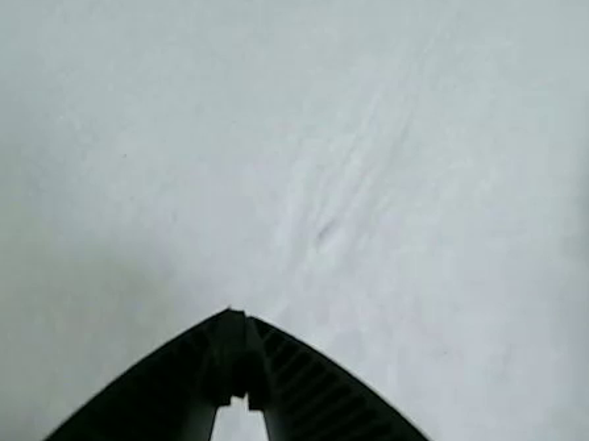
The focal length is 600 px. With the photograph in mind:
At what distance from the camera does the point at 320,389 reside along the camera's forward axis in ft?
0.346

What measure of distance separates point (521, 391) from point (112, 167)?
154mm

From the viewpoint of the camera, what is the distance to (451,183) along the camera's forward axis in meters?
0.224

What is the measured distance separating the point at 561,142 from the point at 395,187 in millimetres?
70

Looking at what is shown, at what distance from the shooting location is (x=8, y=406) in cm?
17.1

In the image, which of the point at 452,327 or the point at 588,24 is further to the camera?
the point at 588,24

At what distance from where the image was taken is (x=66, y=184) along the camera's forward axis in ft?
0.660

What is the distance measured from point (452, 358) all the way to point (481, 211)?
0.186 feet

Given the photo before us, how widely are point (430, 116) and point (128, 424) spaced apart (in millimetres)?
178

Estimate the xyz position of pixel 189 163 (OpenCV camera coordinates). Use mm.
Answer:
(-37, -20, 210)

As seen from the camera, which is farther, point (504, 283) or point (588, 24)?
point (588, 24)

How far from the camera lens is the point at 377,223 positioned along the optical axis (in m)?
0.213

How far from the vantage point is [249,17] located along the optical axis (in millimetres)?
240

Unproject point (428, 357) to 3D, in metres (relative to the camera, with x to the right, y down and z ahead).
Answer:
(0.043, 0.044, 0.195)

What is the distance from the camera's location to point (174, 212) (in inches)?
7.96

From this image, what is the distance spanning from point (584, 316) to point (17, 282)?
0.187 meters

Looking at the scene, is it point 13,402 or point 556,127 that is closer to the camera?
point 13,402

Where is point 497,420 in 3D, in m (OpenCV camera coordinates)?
(0.062, 0.062, 0.187)

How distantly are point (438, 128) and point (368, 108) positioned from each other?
1.09 inches

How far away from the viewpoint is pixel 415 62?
0.802ft

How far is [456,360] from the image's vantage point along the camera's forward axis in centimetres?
19.5
